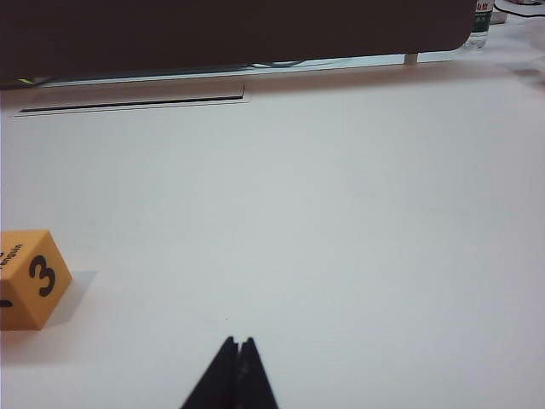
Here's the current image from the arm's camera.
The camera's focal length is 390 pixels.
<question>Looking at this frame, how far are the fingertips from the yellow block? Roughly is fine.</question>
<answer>22 cm</answer>
